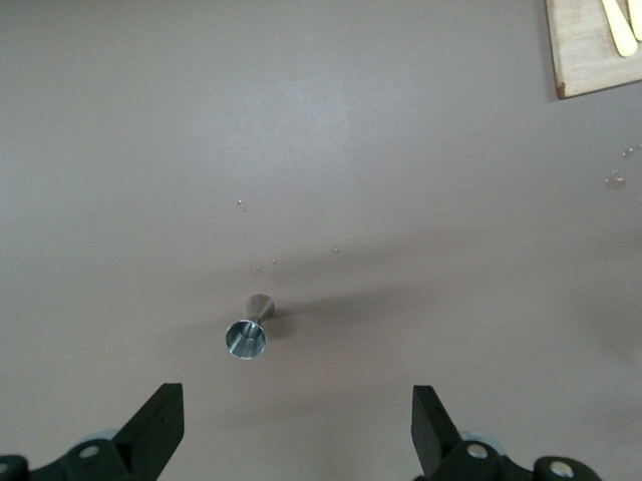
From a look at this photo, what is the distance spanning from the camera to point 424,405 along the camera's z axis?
0.456 ft

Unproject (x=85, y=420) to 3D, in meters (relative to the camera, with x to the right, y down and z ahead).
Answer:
(-0.364, 0.268, 0.586)

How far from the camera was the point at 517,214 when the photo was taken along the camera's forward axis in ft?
1.78

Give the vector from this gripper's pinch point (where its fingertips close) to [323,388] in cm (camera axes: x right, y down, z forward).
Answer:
(0.8, 15.4, 41.9)

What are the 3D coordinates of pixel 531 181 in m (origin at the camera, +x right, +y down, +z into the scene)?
(0.286, -0.087, 0.534)

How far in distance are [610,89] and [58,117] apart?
0.73 meters

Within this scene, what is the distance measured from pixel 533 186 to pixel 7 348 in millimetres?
788

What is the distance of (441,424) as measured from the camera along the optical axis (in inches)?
4.68

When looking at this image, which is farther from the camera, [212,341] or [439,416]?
[212,341]

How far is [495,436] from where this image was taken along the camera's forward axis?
601mm

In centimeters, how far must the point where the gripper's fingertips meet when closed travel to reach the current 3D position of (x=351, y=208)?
39.3

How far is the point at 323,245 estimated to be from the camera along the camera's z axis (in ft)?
1.79

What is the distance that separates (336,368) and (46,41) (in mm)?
588

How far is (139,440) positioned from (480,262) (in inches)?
20.44

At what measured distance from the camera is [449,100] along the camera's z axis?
51.5cm

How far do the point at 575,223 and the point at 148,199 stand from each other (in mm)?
597

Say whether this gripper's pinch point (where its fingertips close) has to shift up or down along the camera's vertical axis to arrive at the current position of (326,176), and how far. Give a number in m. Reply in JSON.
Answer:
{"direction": "up", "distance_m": 0.155}

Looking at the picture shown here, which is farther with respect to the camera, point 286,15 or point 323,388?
point 323,388

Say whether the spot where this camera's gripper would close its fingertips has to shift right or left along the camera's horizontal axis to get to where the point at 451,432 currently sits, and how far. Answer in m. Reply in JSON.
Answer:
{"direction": "right", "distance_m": 0.048}

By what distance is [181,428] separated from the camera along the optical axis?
158 millimetres

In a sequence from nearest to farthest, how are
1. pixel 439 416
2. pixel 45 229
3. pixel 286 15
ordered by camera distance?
pixel 439 416, pixel 286 15, pixel 45 229

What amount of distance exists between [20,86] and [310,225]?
1.378 feet

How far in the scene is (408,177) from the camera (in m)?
0.53

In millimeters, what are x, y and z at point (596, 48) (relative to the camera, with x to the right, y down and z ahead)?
(345, -249, 489)

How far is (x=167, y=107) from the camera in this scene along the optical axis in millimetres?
511

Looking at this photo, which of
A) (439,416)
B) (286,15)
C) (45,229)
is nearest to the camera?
(439,416)

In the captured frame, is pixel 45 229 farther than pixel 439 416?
Yes
